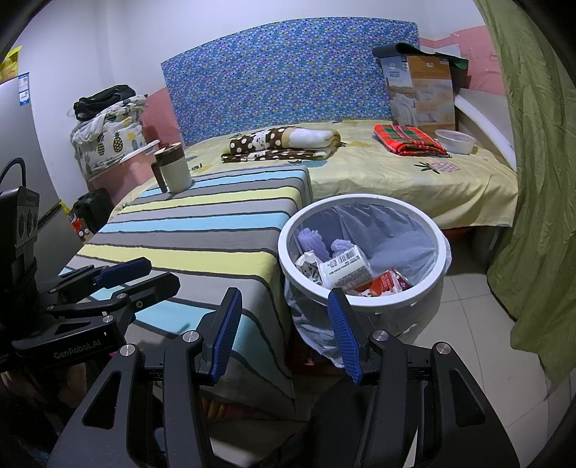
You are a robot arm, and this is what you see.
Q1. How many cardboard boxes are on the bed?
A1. One

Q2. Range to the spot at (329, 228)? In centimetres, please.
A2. 40.4

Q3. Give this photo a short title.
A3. Lined bin beside a striped bed

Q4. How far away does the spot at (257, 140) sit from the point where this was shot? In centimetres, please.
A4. 89.4

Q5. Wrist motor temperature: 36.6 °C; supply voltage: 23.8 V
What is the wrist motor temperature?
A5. The wrist motor temperature is 36.6 °C.

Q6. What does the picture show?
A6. A black robot gripper points towards a white-rimmed bin with a bag and some rubbish in it, next to a striped cover and a bed with a blue headboard in a tiled room.

